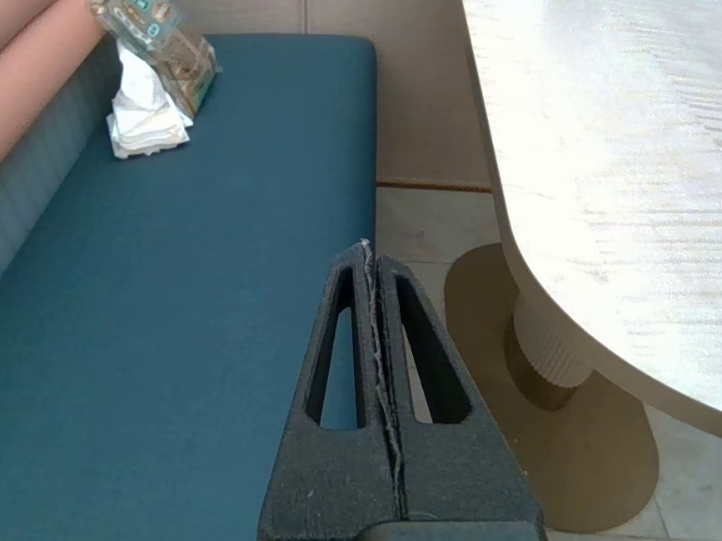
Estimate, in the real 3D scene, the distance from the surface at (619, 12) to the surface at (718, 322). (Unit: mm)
500 mm
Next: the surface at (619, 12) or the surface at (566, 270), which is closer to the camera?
the surface at (566, 270)
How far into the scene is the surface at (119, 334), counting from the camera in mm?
648 mm
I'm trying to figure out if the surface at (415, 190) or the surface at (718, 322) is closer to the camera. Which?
the surface at (718, 322)
